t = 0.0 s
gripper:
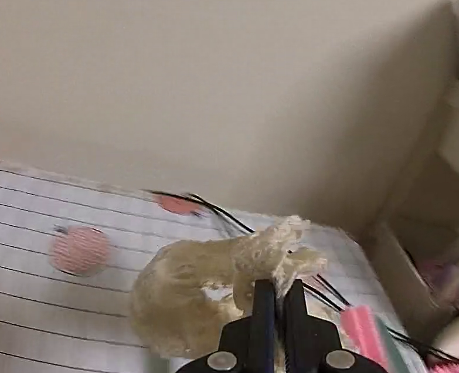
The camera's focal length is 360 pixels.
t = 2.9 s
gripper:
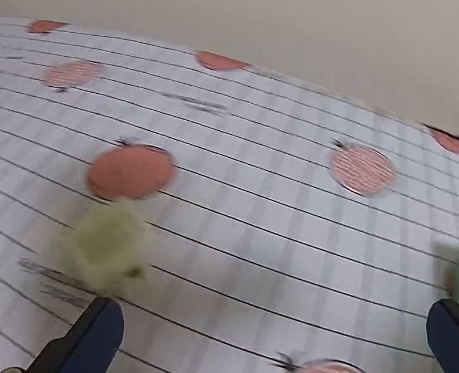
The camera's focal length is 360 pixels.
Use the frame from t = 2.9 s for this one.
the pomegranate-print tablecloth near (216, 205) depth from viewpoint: 26.3 centimetres
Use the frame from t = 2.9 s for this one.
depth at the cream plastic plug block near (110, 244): 20.0 centimetres
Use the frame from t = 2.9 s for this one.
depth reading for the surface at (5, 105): 32.2 centimetres
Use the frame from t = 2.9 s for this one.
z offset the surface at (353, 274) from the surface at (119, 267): 4.0 centimetres
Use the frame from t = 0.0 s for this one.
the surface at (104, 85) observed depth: 43.0 centimetres
